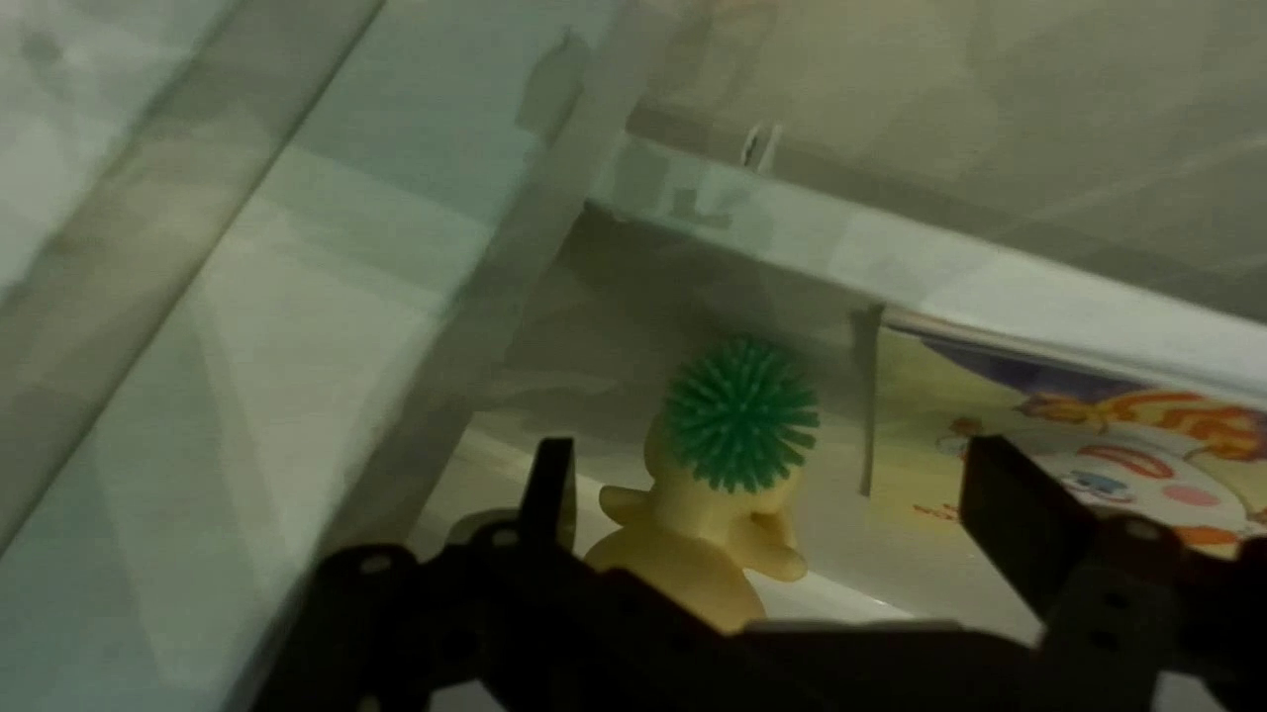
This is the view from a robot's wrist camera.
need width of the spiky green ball Maybe 3.8 centimeters.
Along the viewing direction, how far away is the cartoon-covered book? 15.4 centimeters, roughly.
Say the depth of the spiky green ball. Roughly 18.2 centimeters.
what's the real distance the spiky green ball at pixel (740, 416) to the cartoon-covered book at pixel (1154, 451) Roughly 8.8 centimeters.
